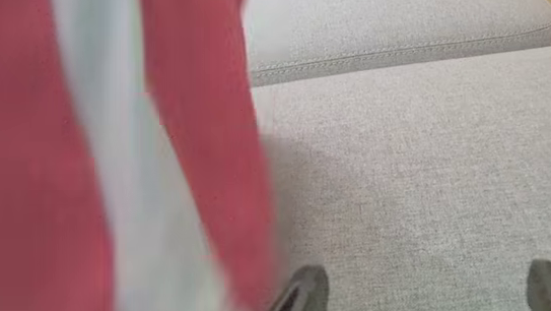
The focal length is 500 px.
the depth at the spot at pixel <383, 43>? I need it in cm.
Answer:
Roughly 57.7 centimeters
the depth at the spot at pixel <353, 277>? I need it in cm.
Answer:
Roughly 19.1 centimeters
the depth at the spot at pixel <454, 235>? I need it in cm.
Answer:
Roughly 19.6 centimeters
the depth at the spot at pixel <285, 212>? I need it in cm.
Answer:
Roughly 23.9 centimeters
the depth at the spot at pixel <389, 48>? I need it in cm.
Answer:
Roughly 57.1 centimeters
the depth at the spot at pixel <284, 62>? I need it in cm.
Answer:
Roughly 60.1 centimeters
